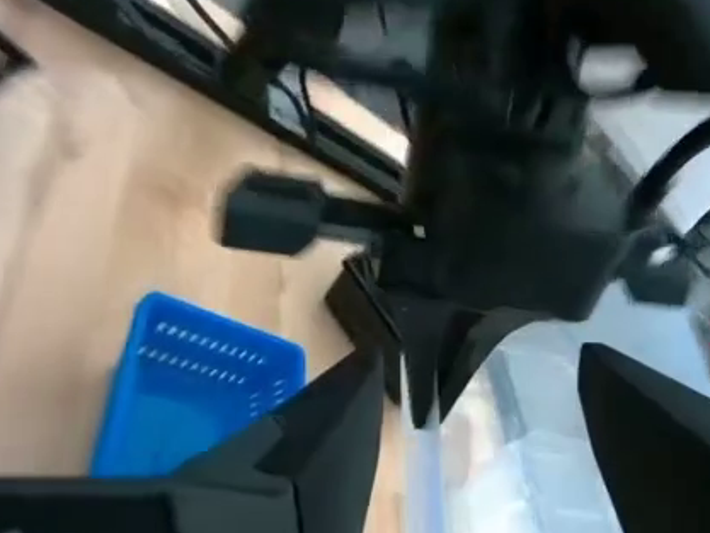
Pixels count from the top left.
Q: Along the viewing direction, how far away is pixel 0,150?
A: Approx. 15.7 in
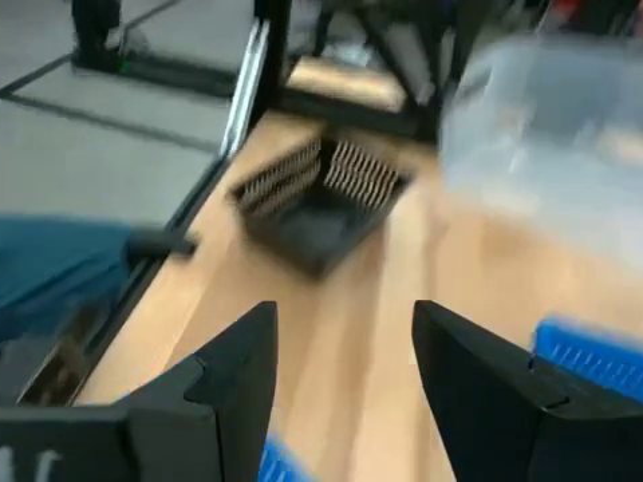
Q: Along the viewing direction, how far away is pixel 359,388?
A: Approx. 12.1 in
